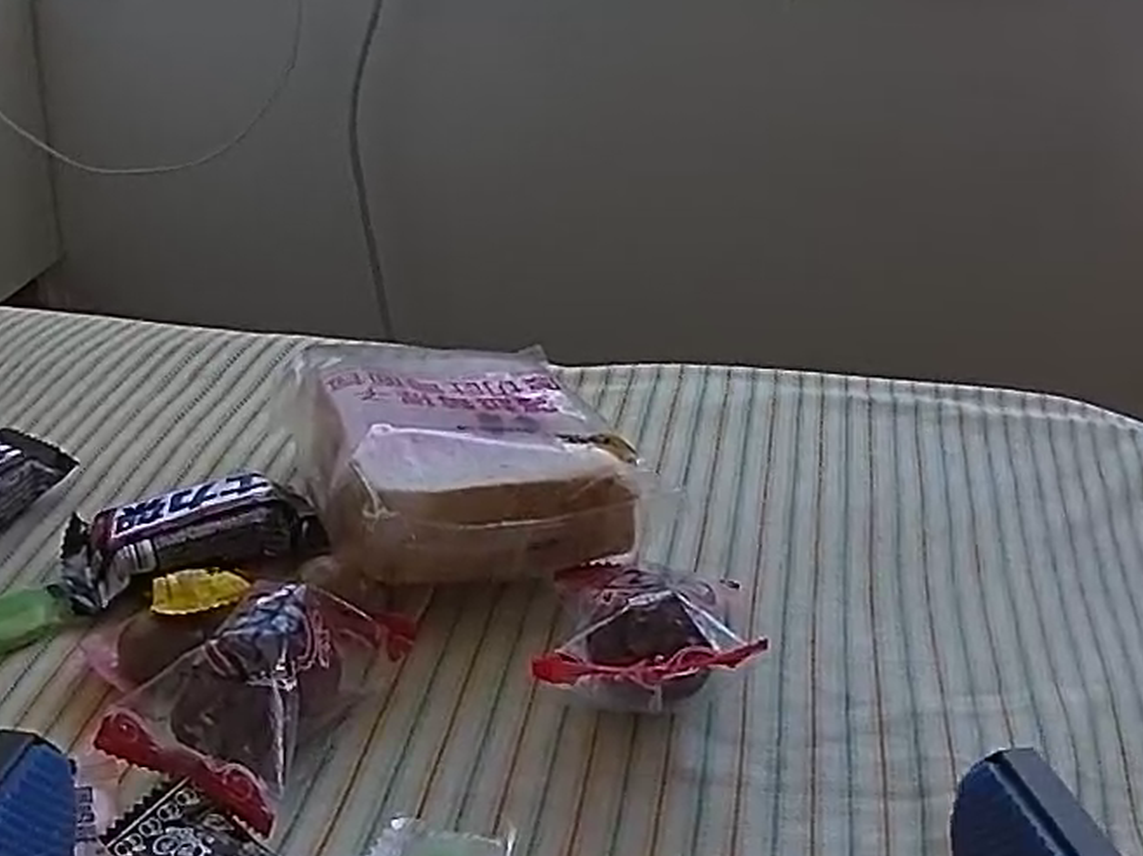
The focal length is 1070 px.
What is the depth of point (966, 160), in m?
0.69
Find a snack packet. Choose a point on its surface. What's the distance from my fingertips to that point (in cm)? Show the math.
Where the fingertips would meet: pixel (514, 743), depth ≈ 12.9 cm
Snack packet: pixel (648, 639), depth ≈ 25.3 cm
Ahead = object depth − fingertip depth = 25.3 − 12.9 = 12.4 cm
Right of the fingertips ≈ 3.3 cm
Down from the fingertips ≈ 0.9 cm
Straight-line distance = √(ahead² + right² + down²) = √(12.4² + 3.3² + 0.9²) = 12.9 cm
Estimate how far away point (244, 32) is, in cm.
74.1
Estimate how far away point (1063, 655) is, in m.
0.29
